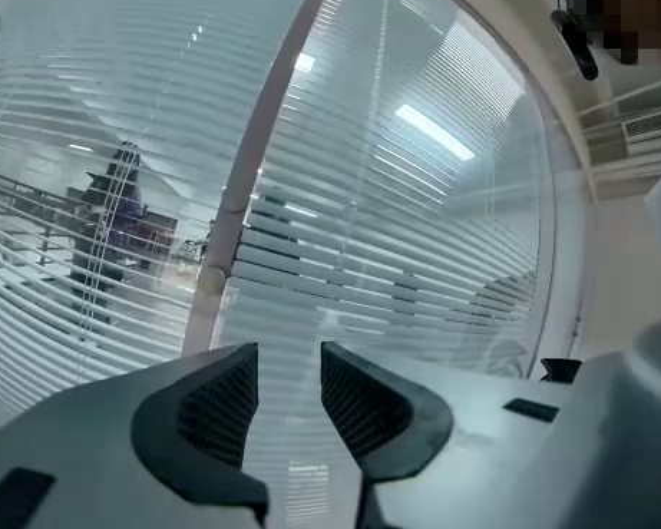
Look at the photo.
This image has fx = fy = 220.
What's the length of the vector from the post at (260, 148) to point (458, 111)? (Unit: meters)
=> 0.481 meters
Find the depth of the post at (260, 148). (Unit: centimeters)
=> It's about 21.9 centimeters away.
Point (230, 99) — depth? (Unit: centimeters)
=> It's roughly 21.2 centimeters from the lens.
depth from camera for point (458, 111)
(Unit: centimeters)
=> Approximately 41.1 centimeters.
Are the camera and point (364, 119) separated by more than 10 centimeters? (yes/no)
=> Yes.
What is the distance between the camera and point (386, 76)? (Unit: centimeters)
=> Around 31.5 centimeters.
